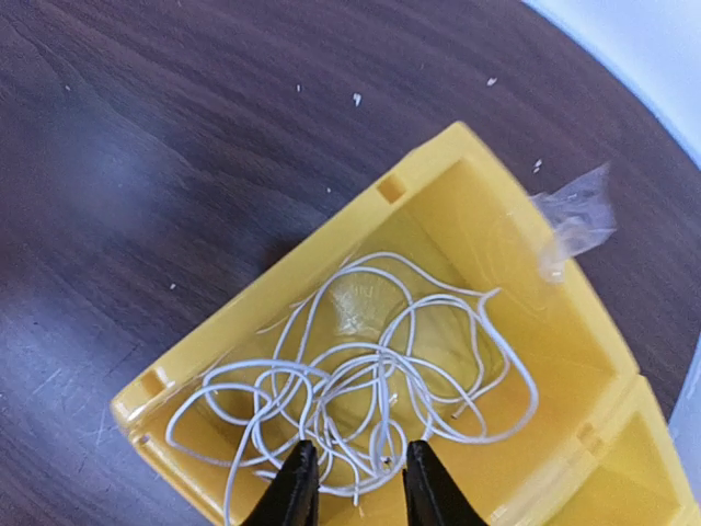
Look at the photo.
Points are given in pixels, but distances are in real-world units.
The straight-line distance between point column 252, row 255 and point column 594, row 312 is 6 inches.
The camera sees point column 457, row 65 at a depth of 8 inches.
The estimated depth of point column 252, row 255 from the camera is 7 inches.
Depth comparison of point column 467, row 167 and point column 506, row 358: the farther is point column 506, row 358.
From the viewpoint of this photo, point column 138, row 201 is 7 inches away.
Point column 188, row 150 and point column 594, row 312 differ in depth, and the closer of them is point column 594, row 312.
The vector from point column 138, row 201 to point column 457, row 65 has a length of 8 inches.
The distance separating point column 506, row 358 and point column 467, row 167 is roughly 5 inches.
